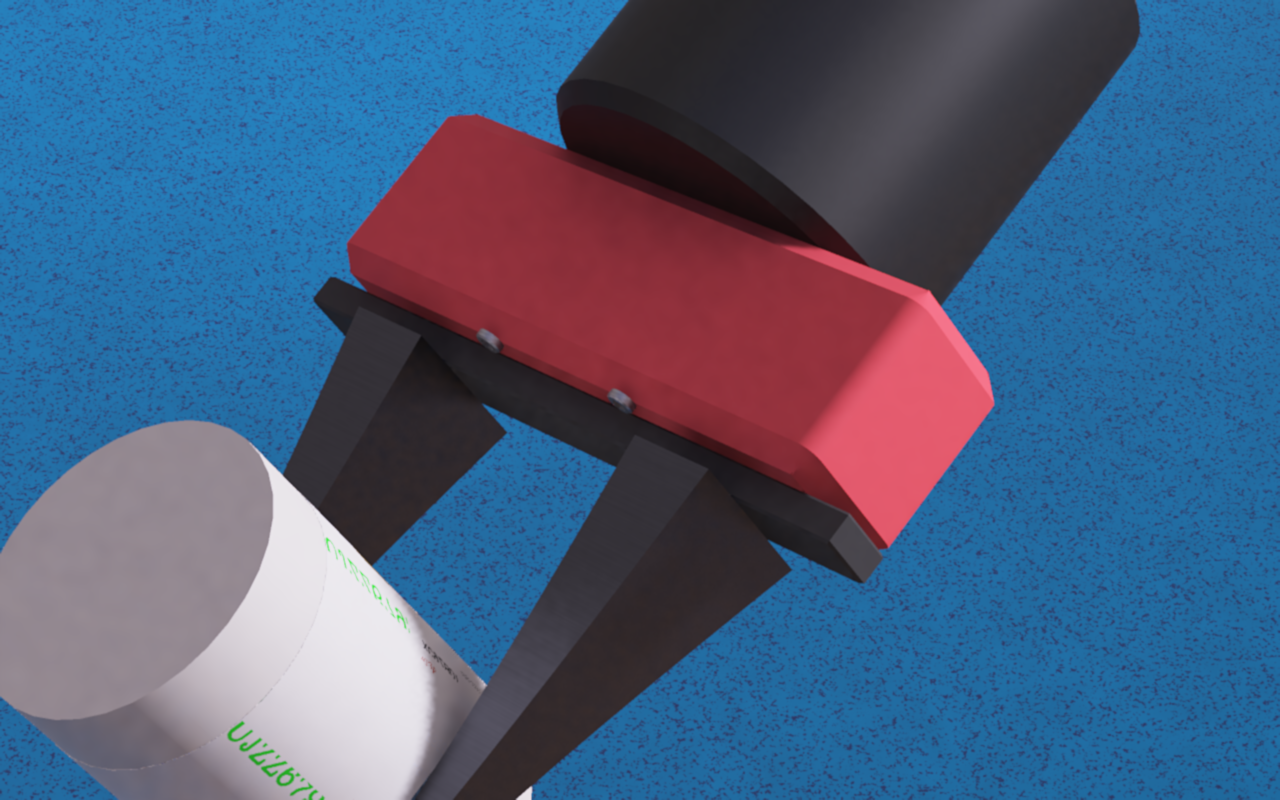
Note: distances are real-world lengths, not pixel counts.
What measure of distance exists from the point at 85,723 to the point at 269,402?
2125mm

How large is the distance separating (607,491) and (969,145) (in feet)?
0.275

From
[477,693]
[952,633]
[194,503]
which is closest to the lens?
[194,503]

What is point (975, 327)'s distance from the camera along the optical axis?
2788 mm

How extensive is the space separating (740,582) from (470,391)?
0.072m

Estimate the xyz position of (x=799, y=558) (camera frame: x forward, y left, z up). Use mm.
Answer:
(2558, -109, -109)

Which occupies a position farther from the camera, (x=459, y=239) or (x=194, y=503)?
(x=459, y=239)

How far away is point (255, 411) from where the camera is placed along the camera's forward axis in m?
2.660

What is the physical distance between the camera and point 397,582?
251.5cm

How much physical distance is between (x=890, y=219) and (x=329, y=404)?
0.103 metres

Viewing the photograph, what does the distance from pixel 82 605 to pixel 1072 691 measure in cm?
193.6

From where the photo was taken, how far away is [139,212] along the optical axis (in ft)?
9.366

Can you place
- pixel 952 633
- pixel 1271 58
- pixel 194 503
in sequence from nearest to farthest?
pixel 194 503, pixel 952 633, pixel 1271 58

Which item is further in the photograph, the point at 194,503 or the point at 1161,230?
the point at 1161,230

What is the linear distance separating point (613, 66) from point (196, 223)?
7.416 feet

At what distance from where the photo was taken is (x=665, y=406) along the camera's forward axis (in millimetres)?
596

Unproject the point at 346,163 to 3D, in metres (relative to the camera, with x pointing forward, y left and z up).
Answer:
(2.924, 0.230, 0.185)

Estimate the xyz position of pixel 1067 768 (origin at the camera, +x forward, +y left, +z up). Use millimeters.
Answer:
(2399, -275, -237)

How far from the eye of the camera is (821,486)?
578 millimetres

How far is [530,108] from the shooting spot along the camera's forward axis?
300.2 centimetres

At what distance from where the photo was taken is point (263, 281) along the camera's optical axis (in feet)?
9.152

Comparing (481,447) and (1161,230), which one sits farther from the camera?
(1161,230)

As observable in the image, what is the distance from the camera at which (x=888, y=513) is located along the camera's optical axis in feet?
1.928
